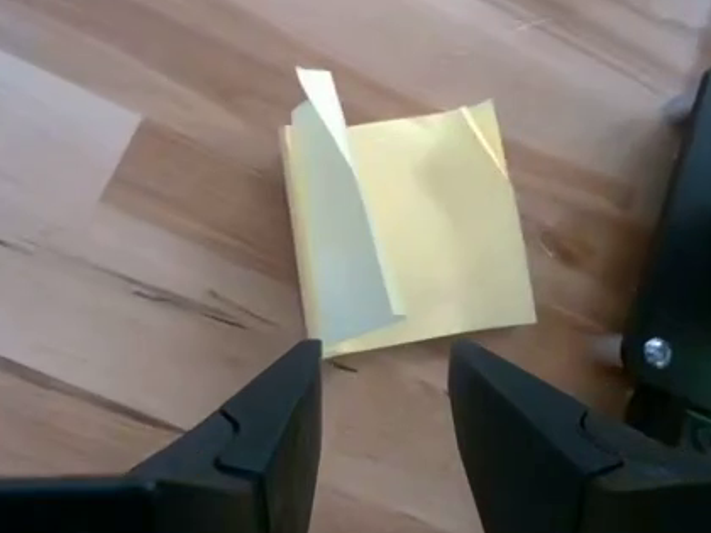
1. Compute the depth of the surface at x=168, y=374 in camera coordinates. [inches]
6.7
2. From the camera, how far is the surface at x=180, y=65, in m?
0.182
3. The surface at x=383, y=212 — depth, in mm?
185
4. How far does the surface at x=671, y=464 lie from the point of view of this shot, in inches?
2.4
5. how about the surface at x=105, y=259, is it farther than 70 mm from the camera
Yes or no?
yes
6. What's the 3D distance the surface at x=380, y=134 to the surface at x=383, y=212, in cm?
2.7
